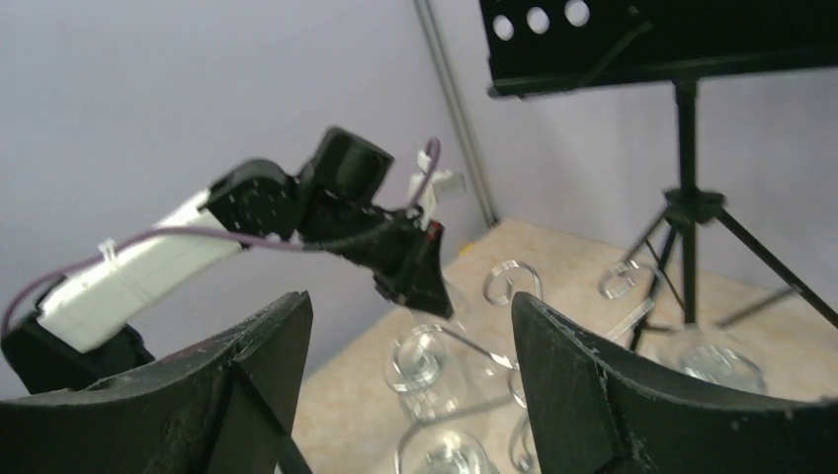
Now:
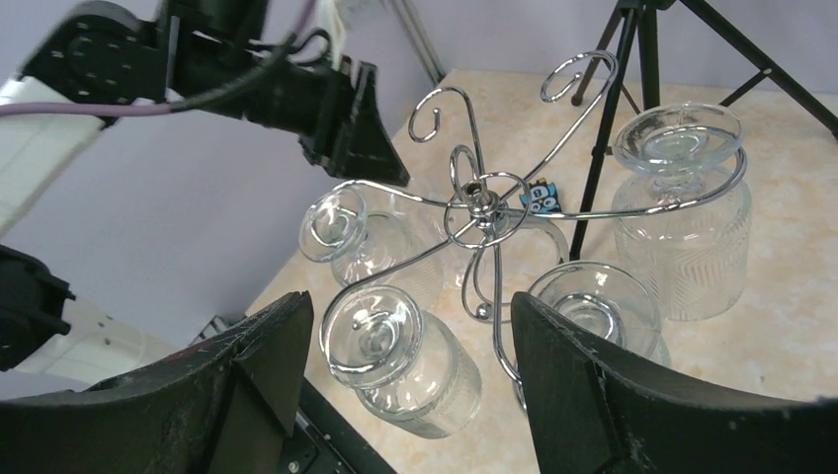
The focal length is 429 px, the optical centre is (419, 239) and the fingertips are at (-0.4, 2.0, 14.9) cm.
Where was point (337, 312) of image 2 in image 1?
[413, 444]
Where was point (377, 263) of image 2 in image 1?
[442, 403]
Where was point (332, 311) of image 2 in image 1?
[407, 441]
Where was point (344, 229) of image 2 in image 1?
[422, 368]
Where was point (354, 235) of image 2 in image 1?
[430, 376]
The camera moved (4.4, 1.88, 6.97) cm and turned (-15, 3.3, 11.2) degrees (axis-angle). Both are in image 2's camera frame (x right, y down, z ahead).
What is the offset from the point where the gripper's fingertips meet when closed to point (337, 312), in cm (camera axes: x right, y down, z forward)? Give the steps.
In image 1: (413, 444)
Lens distortion: small
Corrected for the turn = (413, 444) rotated by (15, -3.3, -11.2) degrees = (416, 319)
Shift in x = 416 - 337 = 79 px
Pixels from centre = 416 - 419 = -3 px
Depth = (focal length * move right - pixels from centre * move ahead) / shift = (429 * 4.4 - (-3) * 6.97) / 79 = (1887.6 - (-20.91)) / 79 = 1908.51 / 79 = 24.2 cm
Right of the camera = (x - centre x) * depth / focal length = (337 - 419) * 24.2 / 429 = -4.6 cm
Down from the camera = (y - centre y) * depth / focal length = (312 - 239) * 24.2 / 429 = 4.1 cm
From the fingertips = (right, down, depth) - fingertips = (-4.6, 4.1, 24.2) - (-0.4, 2.0, 14.9) = (-4.2, 2.1, 9.3) cm
If I closed now, would that point be between the fingertips? no
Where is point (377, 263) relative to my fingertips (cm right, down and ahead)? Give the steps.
In image 1: (442, 403)
Lens distortion: small
Corrected for the turn = (442, 403) rotated by (15, -3.3, -11.2) degrees = (436, 279)
Shift in x = 436 - 377 = 59 px
Pixels from centre = 436 - 419 = 17 px
Depth = (focal length * move right - pixels from centre * move ahead) / shift = (429 * 4.4 - 17 * 6.97) / 59 = (1887.6 - 118.49) / 59 = 1769.11 / 59 = 30.0 cm
Right of the camera = (x - centre x) * depth / focal length = (377 - 419) * 30.0 / 429 = -2.9 cm
Down from the camera = (y - centre y) * depth / focal length = (263 - 239) * 30.0 / 429 = 1.7 cm
From the fingertips = (right, down, depth) - fingertips = (-2.9, 1.7, 30.0) - (-0.4, 2.0, 14.9) = (-2.5, -0.3, 15.1) cm
If I closed now, would that point be between the fingertips? no
